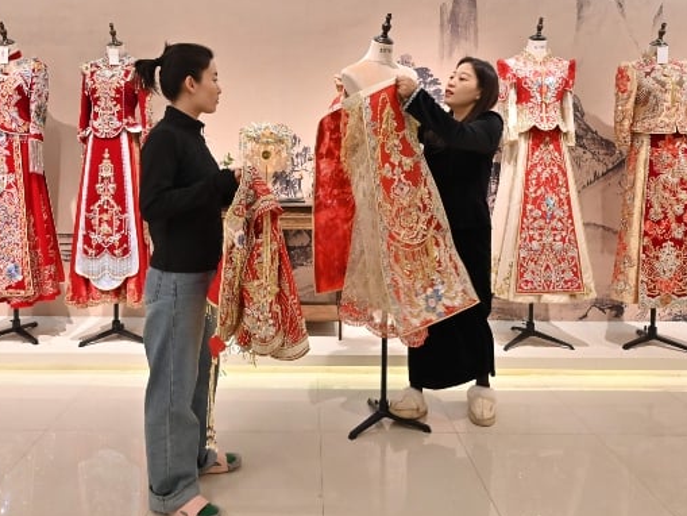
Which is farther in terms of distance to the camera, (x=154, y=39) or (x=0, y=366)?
(x=154, y=39)

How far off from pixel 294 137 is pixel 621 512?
307 cm

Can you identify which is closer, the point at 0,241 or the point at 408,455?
the point at 408,455

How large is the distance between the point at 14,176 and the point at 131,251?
32.5 inches

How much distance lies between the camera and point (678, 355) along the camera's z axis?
13.0 ft

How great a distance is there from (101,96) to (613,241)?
3495 mm

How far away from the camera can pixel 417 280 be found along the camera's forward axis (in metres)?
2.71

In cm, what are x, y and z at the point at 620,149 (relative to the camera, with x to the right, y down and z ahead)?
(187, -74, 469)

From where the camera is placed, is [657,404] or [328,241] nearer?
[328,241]

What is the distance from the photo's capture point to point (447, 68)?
15.1ft

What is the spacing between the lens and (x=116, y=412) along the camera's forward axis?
3119 millimetres

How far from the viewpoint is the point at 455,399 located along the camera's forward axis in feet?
11.3

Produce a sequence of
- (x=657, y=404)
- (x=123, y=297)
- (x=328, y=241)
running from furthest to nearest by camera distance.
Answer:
(x=123, y=297), (x=657, y=404), (x=328, y=241)

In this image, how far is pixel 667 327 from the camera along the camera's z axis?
4.61 metres

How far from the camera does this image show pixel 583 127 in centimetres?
466

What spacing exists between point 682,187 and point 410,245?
2210 mm

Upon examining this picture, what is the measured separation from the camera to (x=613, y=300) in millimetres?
4703

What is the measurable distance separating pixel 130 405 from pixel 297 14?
9.14 feet

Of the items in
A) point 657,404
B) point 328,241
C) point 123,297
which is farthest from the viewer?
point 123,297

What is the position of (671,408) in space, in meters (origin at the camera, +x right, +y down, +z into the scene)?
(1.60, 0.73, 3.39)

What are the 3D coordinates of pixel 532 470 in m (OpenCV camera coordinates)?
(0.73, 0.82, 2.65)

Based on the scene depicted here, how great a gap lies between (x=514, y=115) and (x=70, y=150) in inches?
115

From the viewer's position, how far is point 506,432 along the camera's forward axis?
303 centimetres
